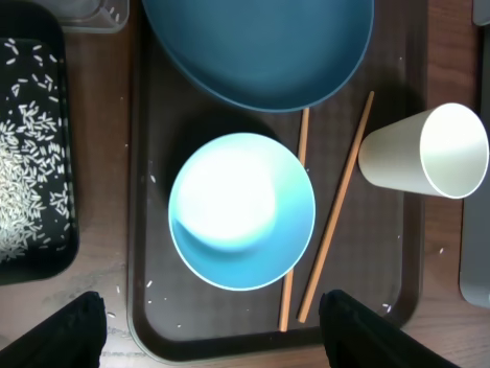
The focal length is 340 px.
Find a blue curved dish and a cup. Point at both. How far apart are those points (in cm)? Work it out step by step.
Blue curved dish: at (269, 52), depth ≈ 30.9 cm
Cup: at (411, 151), depth ≈ 26.7 cm
Offset in the image plane ≈ 14.1 cm
Depth offset = 30.9 - 26.7 = 4.2 cm
Distance = sqrt(offset in the image plane^2 + depth offset^2) = sqrt(14.1^2 + 4.2^2) = 14.7 cm
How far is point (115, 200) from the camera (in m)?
0.278
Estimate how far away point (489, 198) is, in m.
0.359
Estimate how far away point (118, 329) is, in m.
0.280
